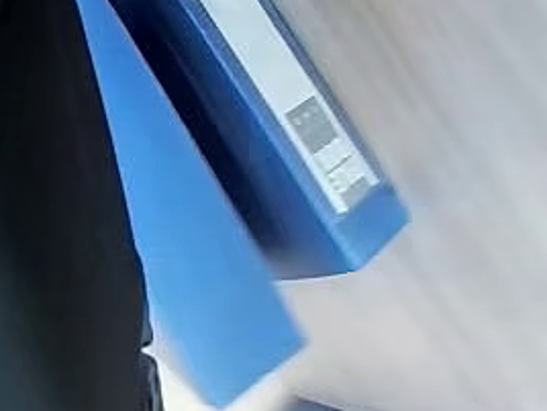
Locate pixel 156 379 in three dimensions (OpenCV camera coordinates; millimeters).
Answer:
(-17, 25, 94)

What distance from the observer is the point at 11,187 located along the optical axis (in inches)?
2.17

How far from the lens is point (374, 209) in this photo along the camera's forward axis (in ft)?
0.664

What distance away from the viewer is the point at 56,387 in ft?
0.221

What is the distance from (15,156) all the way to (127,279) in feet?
0.092

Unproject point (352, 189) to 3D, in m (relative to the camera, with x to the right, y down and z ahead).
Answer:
(0.025, -0.006, 0.199)

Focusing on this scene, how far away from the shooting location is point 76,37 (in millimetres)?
65

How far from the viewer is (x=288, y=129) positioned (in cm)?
19.2

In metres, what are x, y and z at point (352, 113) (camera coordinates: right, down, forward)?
(0.025, -0.030, 0.196)

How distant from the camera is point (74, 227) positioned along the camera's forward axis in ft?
0.212

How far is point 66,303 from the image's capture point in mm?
65

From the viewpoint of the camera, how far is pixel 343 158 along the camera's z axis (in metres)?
0.198

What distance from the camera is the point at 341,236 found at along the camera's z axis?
0.199 meters
